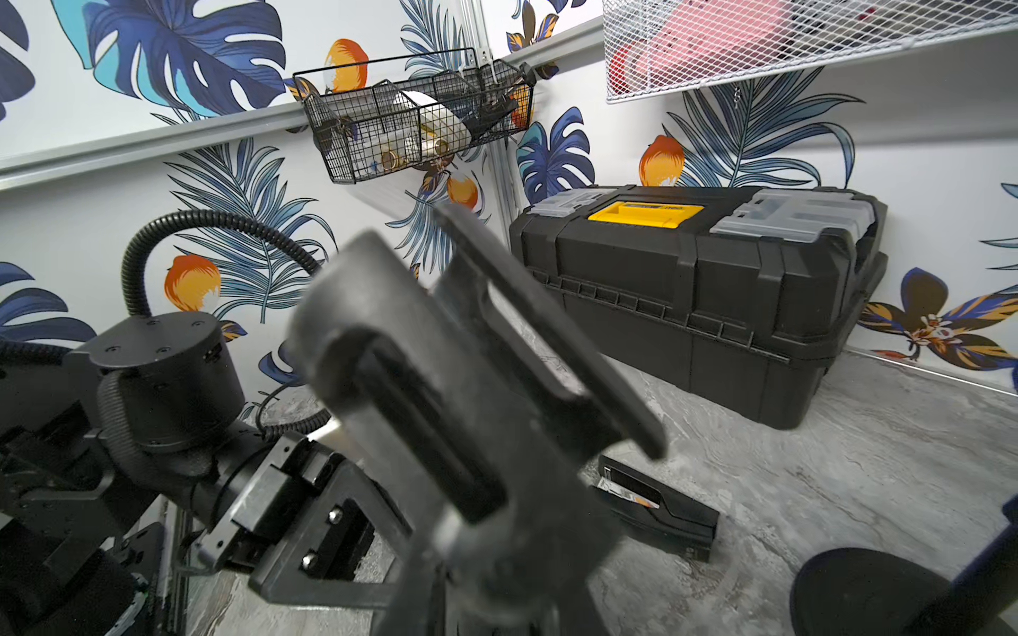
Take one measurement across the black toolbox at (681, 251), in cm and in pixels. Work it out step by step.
True span ≈ 39.1 cm
Opposite edges: (556, 196), (852, 326)
Span in pixels = √((852 - 556)² + (326 - 196)²) = 323 px
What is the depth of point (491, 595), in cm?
6.1
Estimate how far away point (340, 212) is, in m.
0.671
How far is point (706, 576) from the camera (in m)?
0.281
